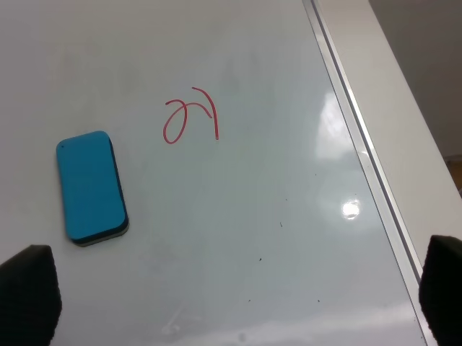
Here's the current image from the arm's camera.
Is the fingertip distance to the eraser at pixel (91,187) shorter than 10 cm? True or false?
false
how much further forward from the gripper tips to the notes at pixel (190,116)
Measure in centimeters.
34.8 cm
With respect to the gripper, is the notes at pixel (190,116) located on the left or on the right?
left
